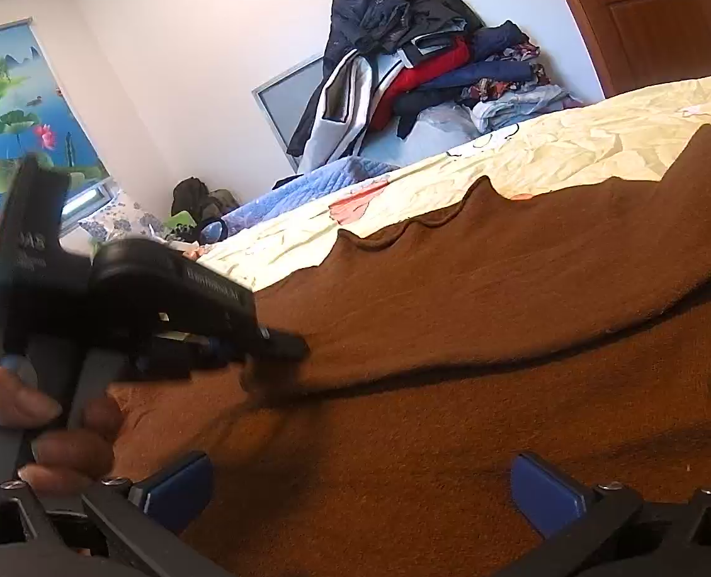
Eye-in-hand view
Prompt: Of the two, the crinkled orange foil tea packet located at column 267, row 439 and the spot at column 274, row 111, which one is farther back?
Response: Not in view.

